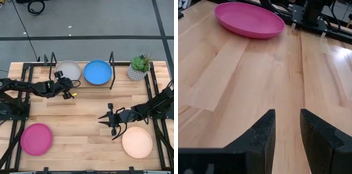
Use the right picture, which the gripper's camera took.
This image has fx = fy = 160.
> Camera distance of the pink plate located at column 249, row 20? Spell it out.
Forty-six centimetres
> Relative to the gripper's current aim, how far over and up or down is the pink plate located at column 249, row 20? Spell it out.
Nine centimetres left; eight centimetres up
